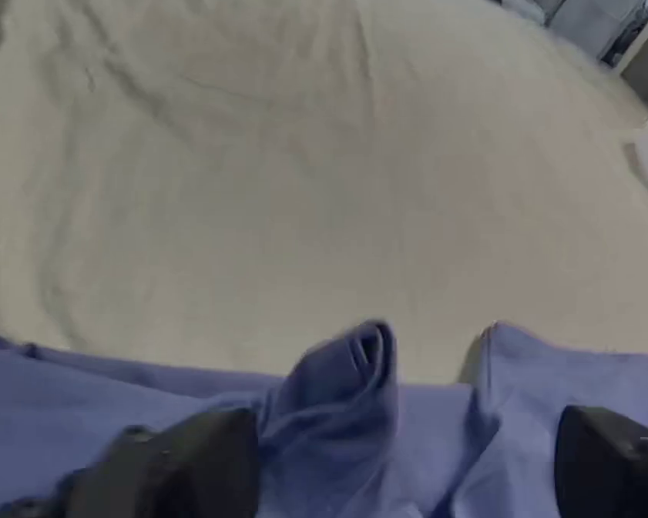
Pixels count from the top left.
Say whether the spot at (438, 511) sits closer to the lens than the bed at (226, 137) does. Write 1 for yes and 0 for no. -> 1
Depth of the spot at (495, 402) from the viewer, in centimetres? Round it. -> 20 centimetres.
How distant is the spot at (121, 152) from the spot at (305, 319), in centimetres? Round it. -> 13 centimetres.
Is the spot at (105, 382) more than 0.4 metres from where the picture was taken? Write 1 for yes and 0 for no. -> 0
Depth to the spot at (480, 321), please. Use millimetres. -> 240 millimetres.
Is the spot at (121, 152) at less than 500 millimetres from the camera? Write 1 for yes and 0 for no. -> 1
